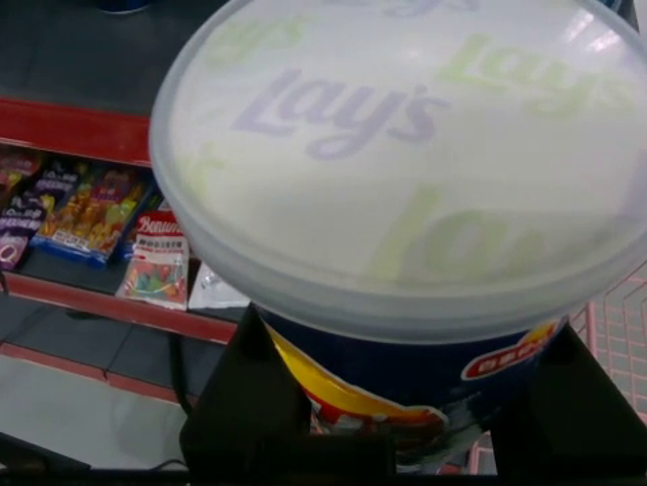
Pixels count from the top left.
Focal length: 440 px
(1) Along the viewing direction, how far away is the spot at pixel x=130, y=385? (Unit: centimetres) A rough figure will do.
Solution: 115
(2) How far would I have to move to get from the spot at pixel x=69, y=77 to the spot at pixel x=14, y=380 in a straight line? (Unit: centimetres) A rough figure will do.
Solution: 115
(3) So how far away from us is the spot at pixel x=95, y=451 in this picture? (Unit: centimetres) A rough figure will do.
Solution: 111
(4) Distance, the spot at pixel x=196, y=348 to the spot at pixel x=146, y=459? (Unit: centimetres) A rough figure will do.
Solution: 28
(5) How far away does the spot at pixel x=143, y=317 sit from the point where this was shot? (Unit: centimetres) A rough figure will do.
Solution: 77
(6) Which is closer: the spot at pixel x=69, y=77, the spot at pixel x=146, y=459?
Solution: spot at pixel x=69, y=77
